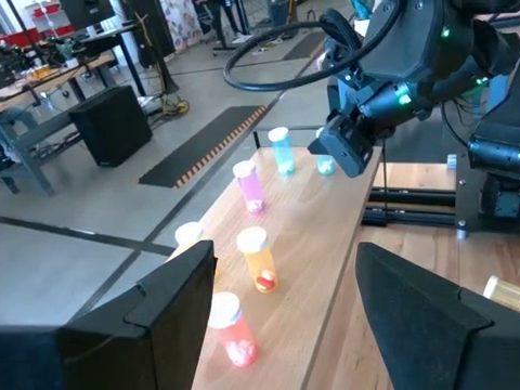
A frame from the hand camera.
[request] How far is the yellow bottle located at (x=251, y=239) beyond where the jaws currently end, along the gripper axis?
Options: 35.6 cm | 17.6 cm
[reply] 17.6 cm
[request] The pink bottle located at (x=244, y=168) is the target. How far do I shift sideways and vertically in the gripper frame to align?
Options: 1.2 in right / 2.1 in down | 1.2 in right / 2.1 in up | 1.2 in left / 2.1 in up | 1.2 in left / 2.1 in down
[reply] 1.2 in left / 2.1 in down
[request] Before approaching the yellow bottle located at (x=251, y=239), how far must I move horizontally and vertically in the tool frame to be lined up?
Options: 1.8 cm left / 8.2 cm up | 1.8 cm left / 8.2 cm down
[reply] 1.8 cm left / 8.2 cm down
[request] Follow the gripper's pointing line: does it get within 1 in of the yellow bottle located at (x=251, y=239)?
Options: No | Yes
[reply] No
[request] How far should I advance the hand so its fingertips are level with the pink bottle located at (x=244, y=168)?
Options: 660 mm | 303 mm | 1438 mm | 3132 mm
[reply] 303 mm
